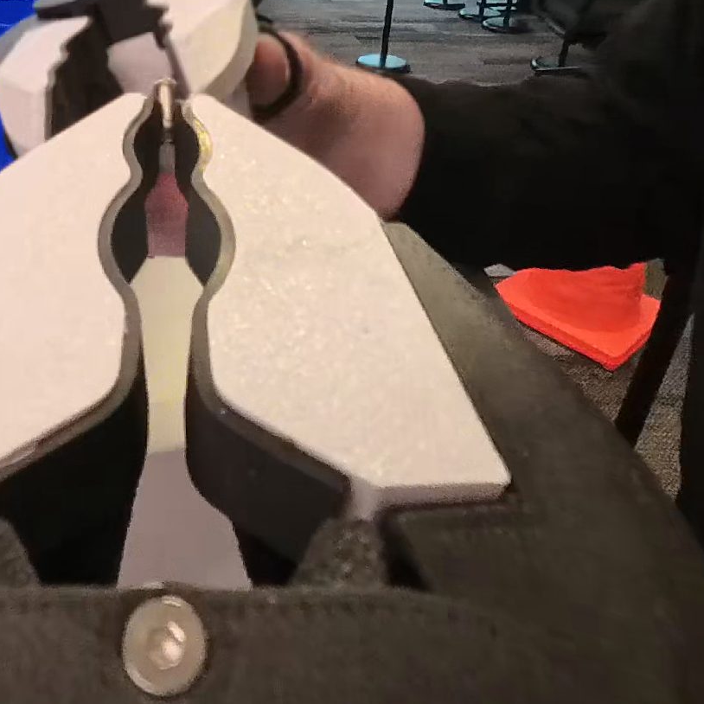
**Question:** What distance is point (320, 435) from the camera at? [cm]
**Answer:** 7.3 cm.

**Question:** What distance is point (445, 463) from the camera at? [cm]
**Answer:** 7.4 cm.

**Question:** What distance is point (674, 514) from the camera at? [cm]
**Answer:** 7.6 cm.

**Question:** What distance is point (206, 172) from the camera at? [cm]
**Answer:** 9.8 cm.

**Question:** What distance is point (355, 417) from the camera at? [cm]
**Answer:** 7.5 cm.

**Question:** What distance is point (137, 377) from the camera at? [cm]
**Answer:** 7.4 cm.

